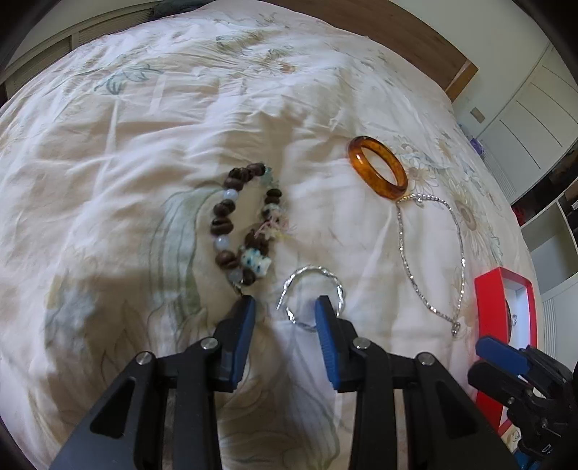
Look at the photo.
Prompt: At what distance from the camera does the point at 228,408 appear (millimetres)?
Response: around 82 millimetres

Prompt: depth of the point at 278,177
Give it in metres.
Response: around 0.15 metres

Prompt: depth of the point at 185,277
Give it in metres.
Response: around 0.10 metres

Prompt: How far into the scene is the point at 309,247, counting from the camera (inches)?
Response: around 5 inches

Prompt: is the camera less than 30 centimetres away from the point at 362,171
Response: yes

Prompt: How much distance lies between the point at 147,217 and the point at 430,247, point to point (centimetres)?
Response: around 22 centimetres

